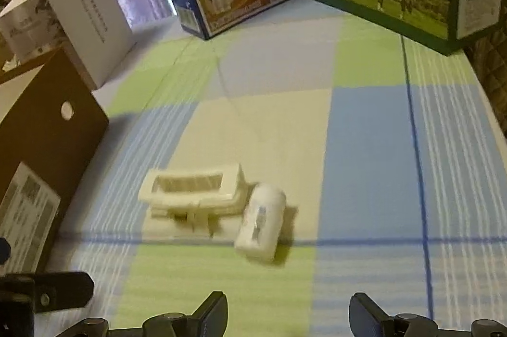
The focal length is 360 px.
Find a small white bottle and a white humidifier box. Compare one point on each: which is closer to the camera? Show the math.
Small white bottle: at (261, 221), depth: about 23.9 cm
White humidifier box: at (70, 17), depth: about 37.1 cm
Comparison: 23.9 < 37.1
Closer: small white bottle
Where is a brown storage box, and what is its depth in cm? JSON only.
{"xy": [24, 151], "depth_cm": 26.1}
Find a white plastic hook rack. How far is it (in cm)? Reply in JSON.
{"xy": [194, 191], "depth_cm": 27.3}
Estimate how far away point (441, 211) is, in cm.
24.5
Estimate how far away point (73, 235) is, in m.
0.303
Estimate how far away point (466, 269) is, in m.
0.217
